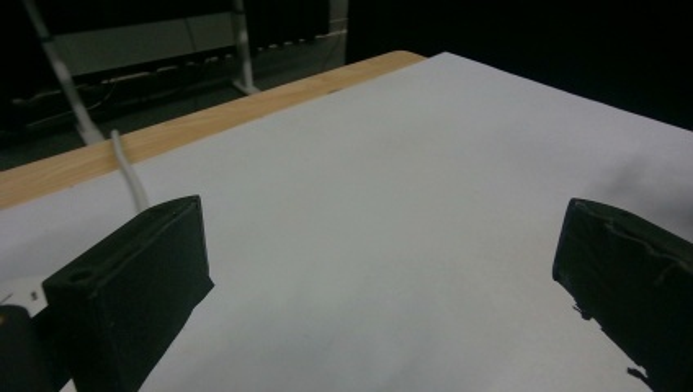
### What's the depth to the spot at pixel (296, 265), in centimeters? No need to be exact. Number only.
26

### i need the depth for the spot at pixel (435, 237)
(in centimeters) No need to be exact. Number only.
29

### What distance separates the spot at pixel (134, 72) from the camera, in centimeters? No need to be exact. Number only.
178

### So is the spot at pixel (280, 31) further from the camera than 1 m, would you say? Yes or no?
Yes.

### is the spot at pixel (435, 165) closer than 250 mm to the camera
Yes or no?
No.

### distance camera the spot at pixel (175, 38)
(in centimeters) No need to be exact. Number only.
150

